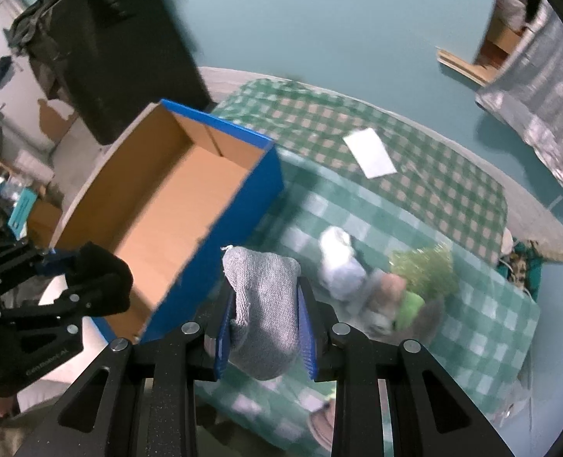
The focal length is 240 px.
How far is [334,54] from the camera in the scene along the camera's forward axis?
61.5 centimetres

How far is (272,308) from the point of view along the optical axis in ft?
0.355

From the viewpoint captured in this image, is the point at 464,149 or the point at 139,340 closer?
the point at 139,340

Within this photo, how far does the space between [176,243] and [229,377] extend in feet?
0.706

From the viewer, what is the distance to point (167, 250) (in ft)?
1.122

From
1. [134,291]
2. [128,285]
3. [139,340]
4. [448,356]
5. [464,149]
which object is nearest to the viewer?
[128,285]

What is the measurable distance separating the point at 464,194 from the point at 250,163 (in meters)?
0.757

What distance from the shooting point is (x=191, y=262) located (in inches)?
8.66

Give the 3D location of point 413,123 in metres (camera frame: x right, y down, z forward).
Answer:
(0.478, -0.370, 0.700)

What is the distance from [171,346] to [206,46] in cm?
113.6

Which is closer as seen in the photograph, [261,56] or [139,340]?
[139,340]

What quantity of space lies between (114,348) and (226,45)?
3.486 ft

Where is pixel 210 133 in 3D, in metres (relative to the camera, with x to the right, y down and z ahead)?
(-0.105, -0.143, 0.328)

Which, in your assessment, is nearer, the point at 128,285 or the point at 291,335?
the point at 291,335

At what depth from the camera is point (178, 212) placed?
0.361 meters

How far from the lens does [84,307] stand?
112mm

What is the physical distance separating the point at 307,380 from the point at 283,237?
201 millimetres

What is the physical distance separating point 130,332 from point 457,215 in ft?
2.937

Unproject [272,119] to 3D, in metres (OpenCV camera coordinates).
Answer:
(-0.029, -0.408, 0.828)

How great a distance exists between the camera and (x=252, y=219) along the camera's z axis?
309 mm

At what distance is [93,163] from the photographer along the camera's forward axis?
1402 millimetres

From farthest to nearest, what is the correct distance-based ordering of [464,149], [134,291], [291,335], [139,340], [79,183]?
1. [79,183]
2. [464,149]
3. [134,291]
4. [139,340]
5. [291,335]

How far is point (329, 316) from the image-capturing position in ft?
0.300
